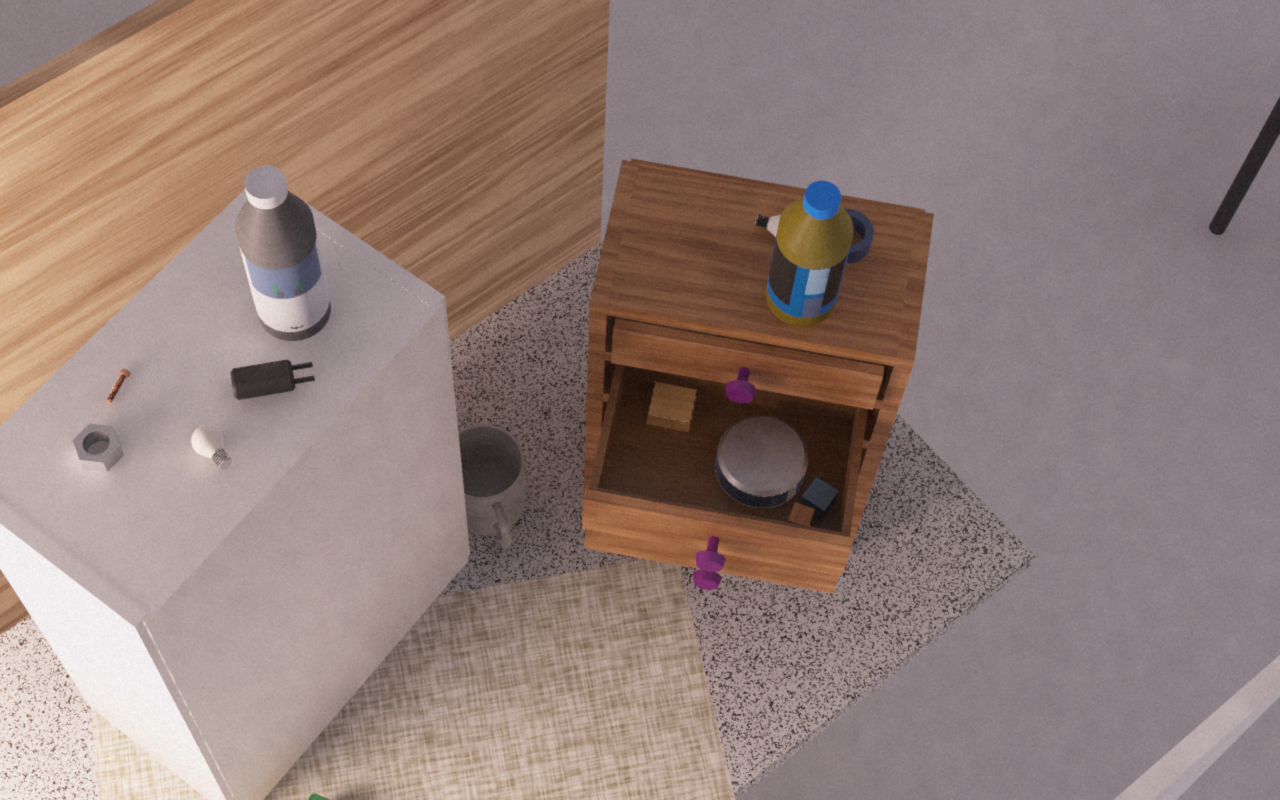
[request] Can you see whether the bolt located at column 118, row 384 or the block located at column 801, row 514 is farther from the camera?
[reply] the block
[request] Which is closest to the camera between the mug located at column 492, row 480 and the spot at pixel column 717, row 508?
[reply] the spot at pixel column 717, row 508
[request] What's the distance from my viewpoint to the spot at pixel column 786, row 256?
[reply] approximately 1.62 m
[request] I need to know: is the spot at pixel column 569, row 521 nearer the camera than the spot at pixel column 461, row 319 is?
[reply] yes
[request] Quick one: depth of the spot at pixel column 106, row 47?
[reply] approximately 1.68 m
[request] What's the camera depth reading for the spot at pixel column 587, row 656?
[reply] approximately 1.99 m
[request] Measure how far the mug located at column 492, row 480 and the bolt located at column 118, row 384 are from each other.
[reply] approximately 0.63 m
